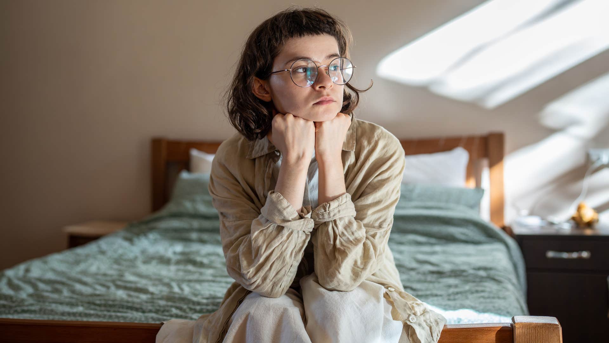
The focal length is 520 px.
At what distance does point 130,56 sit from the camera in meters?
3.12

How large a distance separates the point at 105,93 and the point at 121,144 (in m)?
0.32

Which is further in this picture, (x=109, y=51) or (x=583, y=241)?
(x=109, y=51)

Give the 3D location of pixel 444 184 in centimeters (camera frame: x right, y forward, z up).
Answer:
(70, 259, -6)

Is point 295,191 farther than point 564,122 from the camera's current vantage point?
No

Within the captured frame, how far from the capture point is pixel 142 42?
3.10 m

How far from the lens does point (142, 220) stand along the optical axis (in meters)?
2.74

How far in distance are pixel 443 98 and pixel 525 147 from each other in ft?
1.61

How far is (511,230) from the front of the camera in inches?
98.3

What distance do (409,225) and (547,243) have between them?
2.00ft

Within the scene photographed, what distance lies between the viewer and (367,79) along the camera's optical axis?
2.85 metres

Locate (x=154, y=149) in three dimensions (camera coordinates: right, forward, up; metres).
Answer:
(-0.88, 3.06, 0.13)

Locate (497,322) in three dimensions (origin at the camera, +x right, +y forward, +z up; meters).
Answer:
(0.42, 1.13, -0.33)

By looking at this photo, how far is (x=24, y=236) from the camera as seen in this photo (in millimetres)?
3348

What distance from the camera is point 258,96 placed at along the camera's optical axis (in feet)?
4.11

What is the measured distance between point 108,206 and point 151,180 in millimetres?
335

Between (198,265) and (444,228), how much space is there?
1.07m

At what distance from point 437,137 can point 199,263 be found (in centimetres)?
145

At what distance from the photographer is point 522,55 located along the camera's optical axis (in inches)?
104

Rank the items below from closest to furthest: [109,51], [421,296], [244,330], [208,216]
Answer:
[244,330] → [421,296] → [208,216] → [109,51]

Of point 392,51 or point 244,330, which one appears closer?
point 244,330

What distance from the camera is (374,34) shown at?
2822mm

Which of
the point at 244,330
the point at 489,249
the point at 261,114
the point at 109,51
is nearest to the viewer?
the point at 244,330
